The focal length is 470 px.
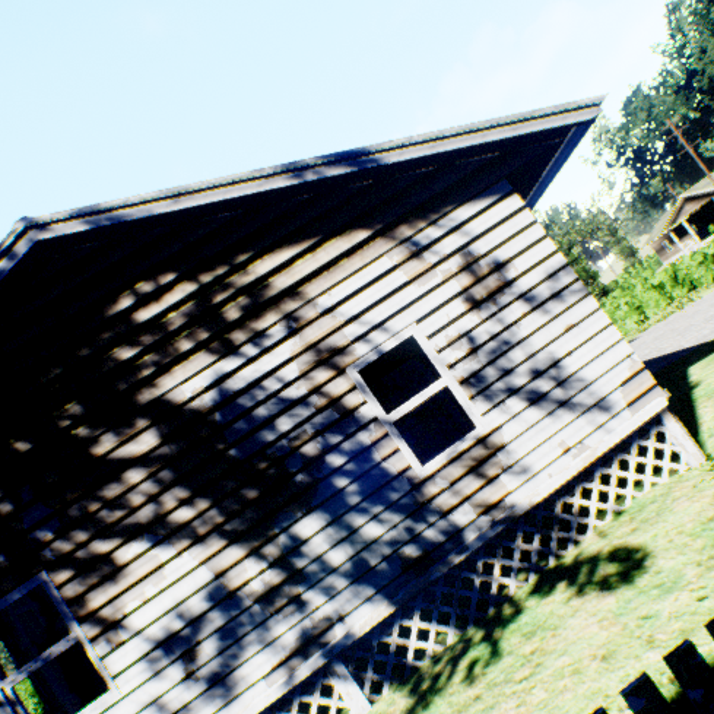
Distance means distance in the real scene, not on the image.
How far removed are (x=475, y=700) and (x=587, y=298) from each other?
4.65 metres

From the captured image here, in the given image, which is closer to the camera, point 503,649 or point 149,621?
point 503,649

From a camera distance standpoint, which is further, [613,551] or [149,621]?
[149,621]

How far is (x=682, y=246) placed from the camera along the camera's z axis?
5374 centimetres

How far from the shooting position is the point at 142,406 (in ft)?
18.5

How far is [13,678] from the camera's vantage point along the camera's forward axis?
201 inches

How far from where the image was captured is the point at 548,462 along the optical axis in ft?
17.7

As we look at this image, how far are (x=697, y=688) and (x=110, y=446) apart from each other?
5732mm

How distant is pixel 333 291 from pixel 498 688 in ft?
14.8

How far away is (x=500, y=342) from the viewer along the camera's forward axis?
18.7 feet

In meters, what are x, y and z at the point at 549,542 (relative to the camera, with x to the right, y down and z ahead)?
(2.55, 2.46, 5.83)

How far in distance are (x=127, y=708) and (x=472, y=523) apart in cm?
426

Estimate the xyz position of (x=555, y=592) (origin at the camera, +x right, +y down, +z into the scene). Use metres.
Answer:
(2.12, 2.51, 4.66)

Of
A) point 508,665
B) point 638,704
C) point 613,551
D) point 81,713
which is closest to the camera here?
point 638,704

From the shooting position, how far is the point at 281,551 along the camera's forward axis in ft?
17.4

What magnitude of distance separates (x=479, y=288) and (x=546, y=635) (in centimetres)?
390

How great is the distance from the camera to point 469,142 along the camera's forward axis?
563cm

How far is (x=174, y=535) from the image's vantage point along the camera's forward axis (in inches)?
211

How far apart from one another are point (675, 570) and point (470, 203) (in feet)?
15.3

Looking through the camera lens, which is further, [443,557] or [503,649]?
[443,557]

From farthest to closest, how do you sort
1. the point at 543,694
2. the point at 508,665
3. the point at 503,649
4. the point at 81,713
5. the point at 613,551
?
the point at 81,713, the point at 613,551, the point at 503,649, the point at 508,665, the point at 543,694

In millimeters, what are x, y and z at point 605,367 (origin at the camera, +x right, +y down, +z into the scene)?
(3113, 133, 5611)

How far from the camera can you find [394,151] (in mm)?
5621
